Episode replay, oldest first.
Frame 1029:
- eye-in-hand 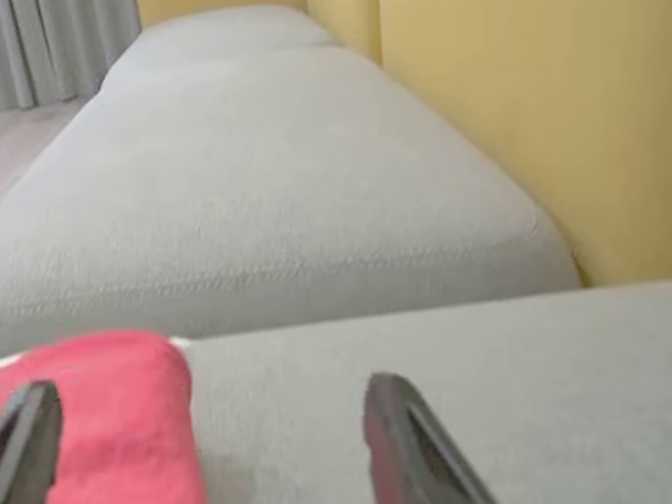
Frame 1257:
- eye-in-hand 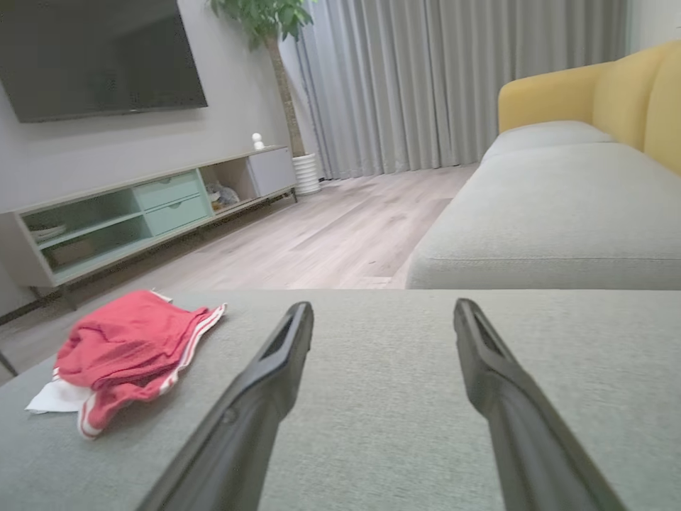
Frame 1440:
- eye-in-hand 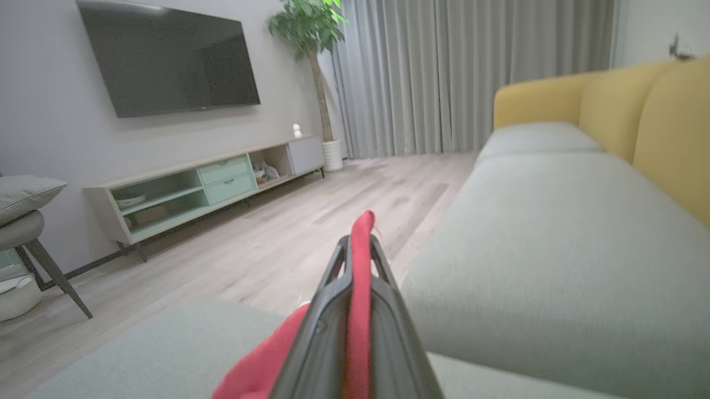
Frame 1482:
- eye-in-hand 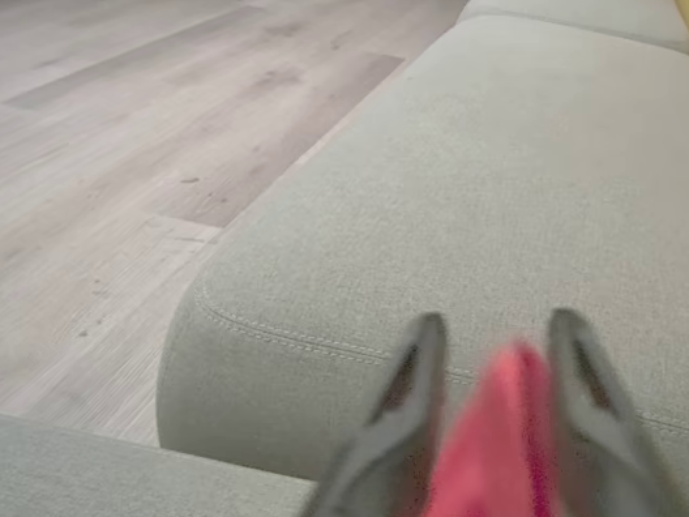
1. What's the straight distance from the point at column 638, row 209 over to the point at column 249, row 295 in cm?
The point at column 638, row 209 and the point at column 249, row 295 are 38.5 cm apart.
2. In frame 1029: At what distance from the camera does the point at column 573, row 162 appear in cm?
From where the picture was taken, the point at column 573, row 162 is about 68.7 cm away.
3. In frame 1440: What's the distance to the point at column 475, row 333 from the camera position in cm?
In camera coordinates, the point at column 475, row 333 has a depth of 44.2 cm.
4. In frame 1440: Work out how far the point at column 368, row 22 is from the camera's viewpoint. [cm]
In camera coordinates, the point at column 368, row 22 has a depth of 318.3 cm.
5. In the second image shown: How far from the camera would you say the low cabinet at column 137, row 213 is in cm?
From where the picture was taken, the low cabinet at column 137, row 213 is about 203.9 cm away.
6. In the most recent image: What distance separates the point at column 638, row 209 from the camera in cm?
The camera is separated from the point at column 638, row 209 by 61.3 cm.
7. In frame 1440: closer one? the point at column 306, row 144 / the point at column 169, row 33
Of the point at column 306, row 144 and the point at column 169, row 33, the lower depth value goes to the point at column 169, row 33.
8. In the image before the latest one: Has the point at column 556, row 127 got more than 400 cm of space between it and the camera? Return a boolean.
False
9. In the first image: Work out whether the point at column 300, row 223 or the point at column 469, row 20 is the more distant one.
Of the point at column 300, row 223 and the point at column 469, row 20, the more distant from the viewpoint is the point at column 469, row 20.
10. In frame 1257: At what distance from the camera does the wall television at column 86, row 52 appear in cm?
The distance from the camera to the wall television at column 86, row 52 is 208.9 cm.
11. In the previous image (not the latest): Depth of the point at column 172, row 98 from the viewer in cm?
Seen from the camera, the point at column 172, row 98 lies at a depth of 195.8 cm.
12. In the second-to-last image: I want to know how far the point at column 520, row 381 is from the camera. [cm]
The scene depth at the point at column 520, row 381 is 27.8 cm.
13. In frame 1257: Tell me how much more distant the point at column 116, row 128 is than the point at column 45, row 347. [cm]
Compared with the point at column 45, row 347, the point at column 116, row 128 is farther from the lens by 85.8 cm.
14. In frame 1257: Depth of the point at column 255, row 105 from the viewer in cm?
The distance from the camera to the point at column 255, row 105 is 327.4 cm.
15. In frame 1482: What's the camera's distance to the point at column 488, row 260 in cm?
The camera sees the point at column 488, row 260 at a depth of 52.7 cm.
